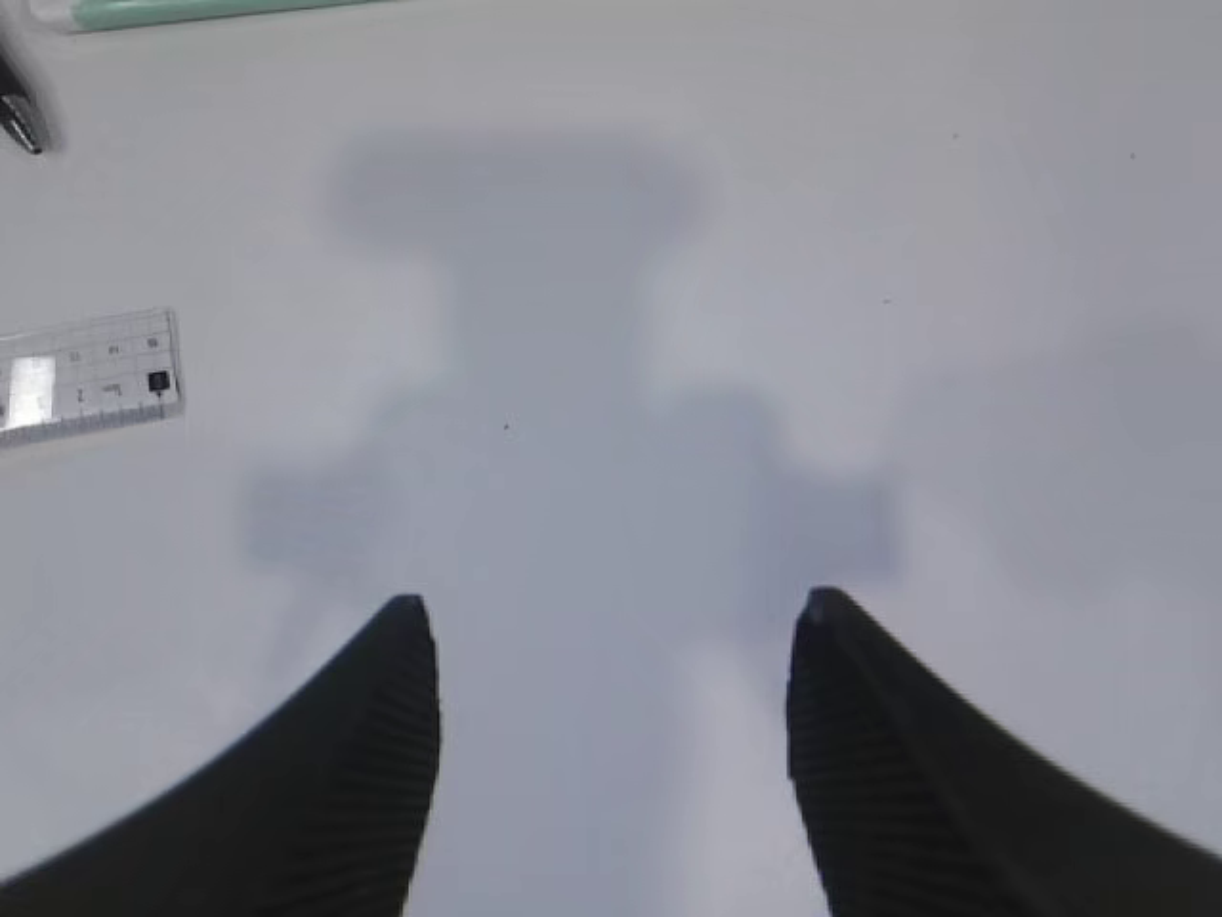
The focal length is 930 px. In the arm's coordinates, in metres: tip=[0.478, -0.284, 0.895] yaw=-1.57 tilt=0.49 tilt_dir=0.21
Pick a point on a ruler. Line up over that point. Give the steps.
Ruler: pixel (86, 375)
Spot straight below the gripper: (648, 550)
Error right in the image ≈ -0.148 m
Error up in the image ≈ 0.047 m
Image right, in the arm's axes = (cos(yaw), sin(yaw)) = (cos(-1.57), sin(-1.57)) = (0.001, -1.000)
Image up, in the arm's axes = (-sin(yaw), cos(yaw)) = (1.000, 0.001)
Move = error right · image right + error up · image up = -0.148 · (0.001, -1.000) + 0.047 · (1.000, 0.001) = (0.047, 0.148) m
New position = tip + move = (0.478, -0.284) + (0.047, 0.148) = (0.525, -0.136) m
Distance to move = √(0.047² + 0.148²) = 0.155 m
Lined up to begin with (within 0.02 m)? 0.155 ≥ 0.02, so no
